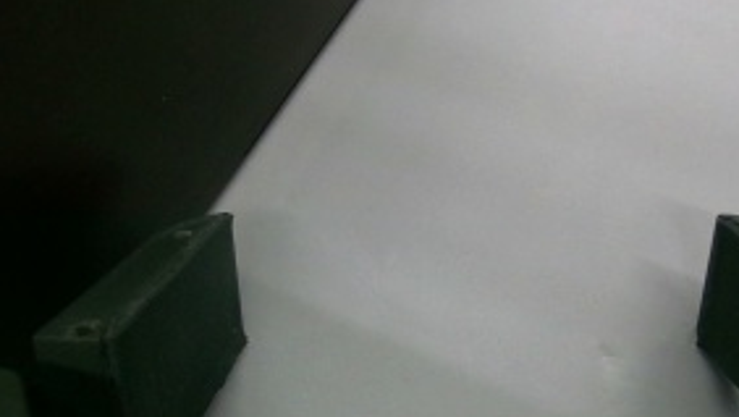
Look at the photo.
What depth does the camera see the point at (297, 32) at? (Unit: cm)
11.8

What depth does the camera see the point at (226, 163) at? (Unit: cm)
11.2

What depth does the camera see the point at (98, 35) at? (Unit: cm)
7.7

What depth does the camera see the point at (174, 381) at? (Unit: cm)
7.0

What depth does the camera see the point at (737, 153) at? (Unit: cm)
10.6

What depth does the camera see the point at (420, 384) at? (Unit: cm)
9.3

